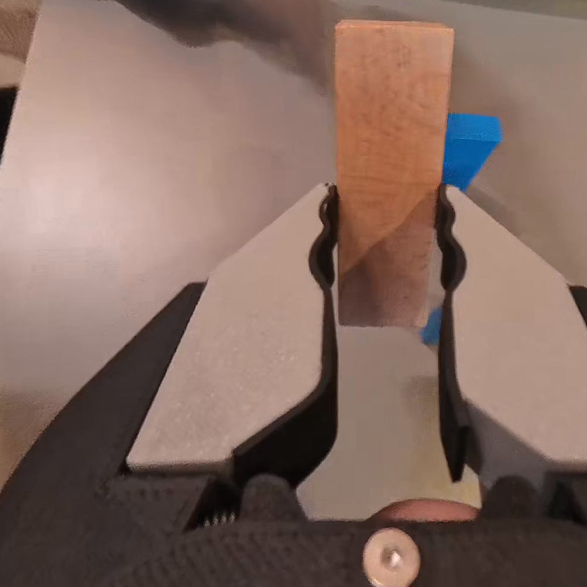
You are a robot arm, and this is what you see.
**The spot at column 412, row 242 and the spot at column 113, row 189: which is further from the camera?
[1] the spot at column 113, row 189 [2] the spot at column 412, row 242**
1

**Which has the larger depth value, the spot at column 217, row 169 or the spot at column 402, row 291?
[1] the spot at column 402, row 291 [2] the spot at column 217, row 169**
2

**the depth at the spot at column 366, row 74?
[1] 67 mm [2] 112 mm [3] 40 mm**
2

**How far does the spot at column 113, row 189 sit from the spot at column 36, row 57?
[1] 155 mm [2] 96 mm**
2

